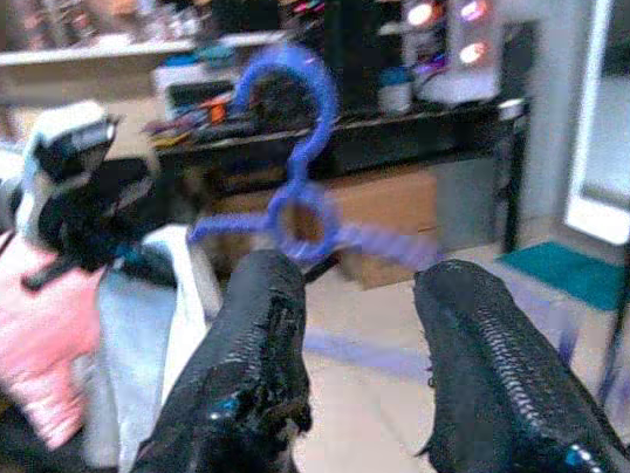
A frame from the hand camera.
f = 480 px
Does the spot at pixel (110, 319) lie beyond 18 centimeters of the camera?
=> Yes
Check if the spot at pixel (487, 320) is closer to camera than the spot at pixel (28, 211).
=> Yes
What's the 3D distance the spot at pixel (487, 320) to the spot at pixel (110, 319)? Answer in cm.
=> About 34.7 centimeters
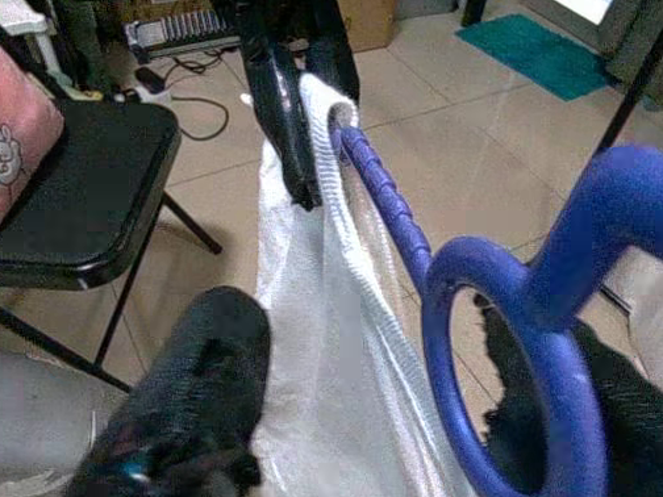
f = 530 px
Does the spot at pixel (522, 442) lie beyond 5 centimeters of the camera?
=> Yes
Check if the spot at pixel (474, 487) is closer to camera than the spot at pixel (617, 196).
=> No
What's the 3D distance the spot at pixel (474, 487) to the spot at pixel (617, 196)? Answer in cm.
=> About 5.3 centimeters
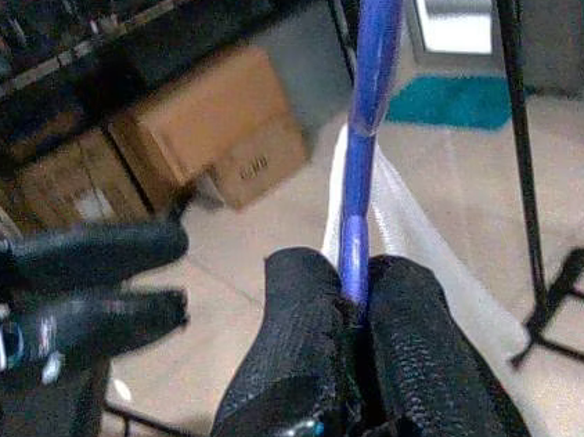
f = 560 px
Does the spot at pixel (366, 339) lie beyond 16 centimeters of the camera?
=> No
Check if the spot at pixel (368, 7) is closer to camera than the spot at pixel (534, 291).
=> Yes
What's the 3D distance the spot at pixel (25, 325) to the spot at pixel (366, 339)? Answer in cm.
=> About 12.4 centimeters
